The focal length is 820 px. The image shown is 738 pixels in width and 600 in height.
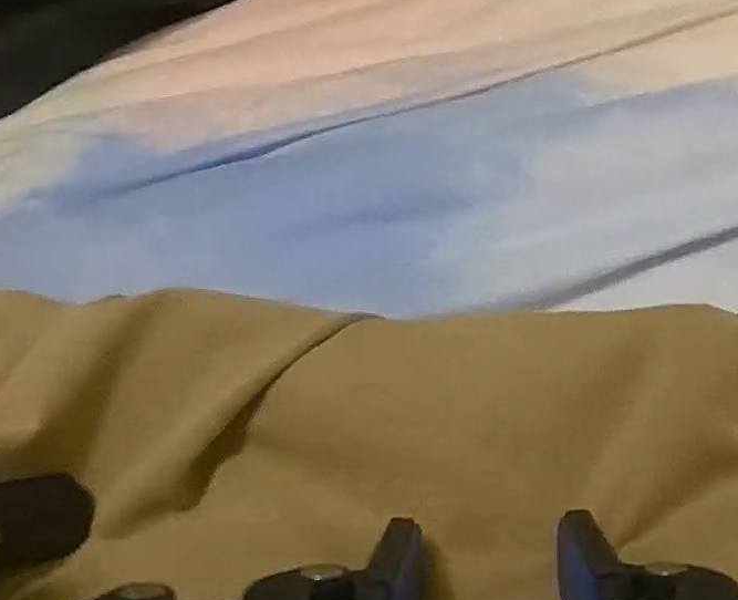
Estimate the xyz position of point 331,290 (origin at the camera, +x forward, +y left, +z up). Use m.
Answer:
(0.253, 0.012, 0.003)

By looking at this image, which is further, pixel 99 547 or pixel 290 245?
pixel 290 245

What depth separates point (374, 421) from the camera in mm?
155

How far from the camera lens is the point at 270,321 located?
0.176 metres

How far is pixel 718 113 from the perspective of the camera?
0.270 meters

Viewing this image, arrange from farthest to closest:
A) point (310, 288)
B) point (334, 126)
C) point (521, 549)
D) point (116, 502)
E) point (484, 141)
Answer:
point (334, 126) > point (484, 141) > point (310, 288) > point (116, 502) > point (521, 549)

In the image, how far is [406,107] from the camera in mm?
349

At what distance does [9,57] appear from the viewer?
472mm

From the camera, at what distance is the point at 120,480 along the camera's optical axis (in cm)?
16.3

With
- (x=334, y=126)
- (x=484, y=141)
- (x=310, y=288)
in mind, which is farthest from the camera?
(x=334, y=126)

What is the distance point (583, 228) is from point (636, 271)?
0.023m

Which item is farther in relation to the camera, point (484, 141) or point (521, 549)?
point (484, 141)

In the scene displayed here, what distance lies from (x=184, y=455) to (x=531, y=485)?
2.75 inches

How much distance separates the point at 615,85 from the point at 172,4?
1.010 feet

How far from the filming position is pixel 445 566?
13.2cm

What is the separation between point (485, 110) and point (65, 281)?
0.181m

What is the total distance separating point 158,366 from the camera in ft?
0.578

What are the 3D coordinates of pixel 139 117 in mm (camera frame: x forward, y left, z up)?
(419, 123, 97)

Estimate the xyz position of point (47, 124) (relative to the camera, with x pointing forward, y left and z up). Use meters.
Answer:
(0.447, 0.189, 0.102)

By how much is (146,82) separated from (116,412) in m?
0.329

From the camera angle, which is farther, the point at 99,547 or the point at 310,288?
the point at 310,288

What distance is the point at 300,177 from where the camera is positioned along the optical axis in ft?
1.044

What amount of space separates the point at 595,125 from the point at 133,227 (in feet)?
0.618
